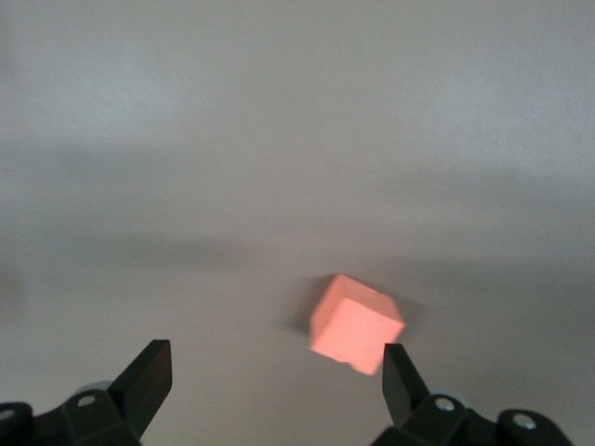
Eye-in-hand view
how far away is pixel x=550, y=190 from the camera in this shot around 34.5 centimeters
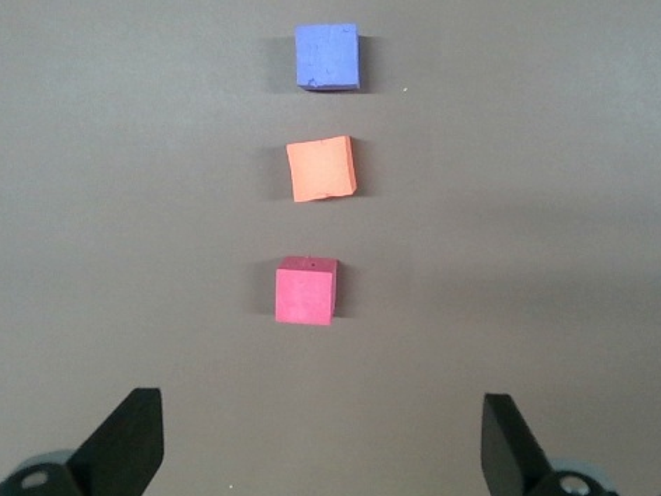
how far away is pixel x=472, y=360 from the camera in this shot around 64.3 centimeters
